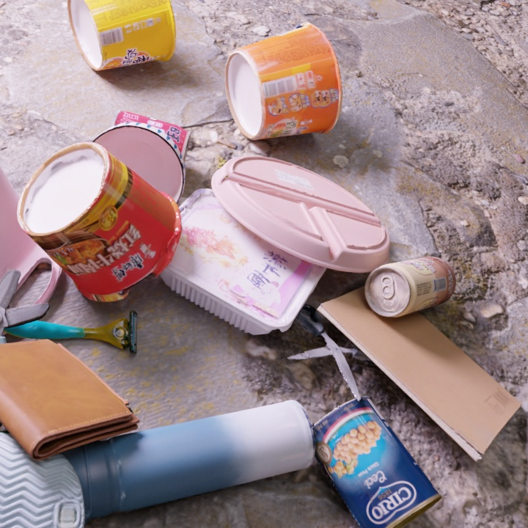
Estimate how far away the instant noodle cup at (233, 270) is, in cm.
73.9
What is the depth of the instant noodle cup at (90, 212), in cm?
66.9
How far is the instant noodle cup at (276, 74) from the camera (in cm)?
91.5
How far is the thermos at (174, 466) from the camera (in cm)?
58.5
